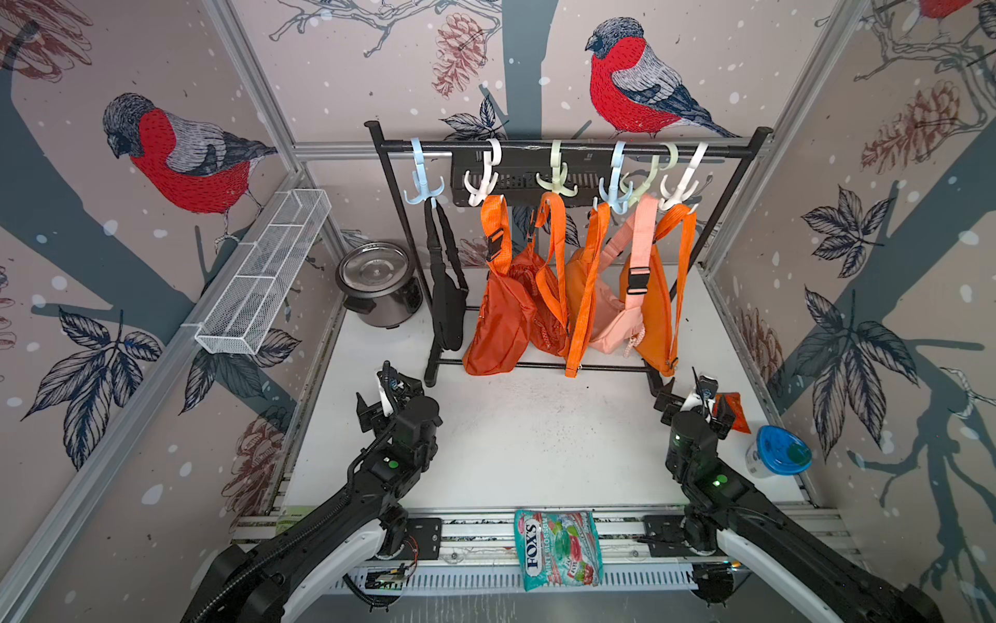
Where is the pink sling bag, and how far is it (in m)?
(619, 328), 0.859 m
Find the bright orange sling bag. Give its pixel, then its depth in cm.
(659, 338), 89.9 cm
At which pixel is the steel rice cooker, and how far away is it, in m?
(381, 273), 1.022 m
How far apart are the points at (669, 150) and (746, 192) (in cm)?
57.7
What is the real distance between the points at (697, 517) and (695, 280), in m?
0.751
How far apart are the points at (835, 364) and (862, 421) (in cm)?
11.3
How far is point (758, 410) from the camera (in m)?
0.920
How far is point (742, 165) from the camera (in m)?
0.632
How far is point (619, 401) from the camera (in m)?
0.943
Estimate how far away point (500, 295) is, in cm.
83.1
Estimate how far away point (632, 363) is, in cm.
100.5
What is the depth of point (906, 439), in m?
0.615
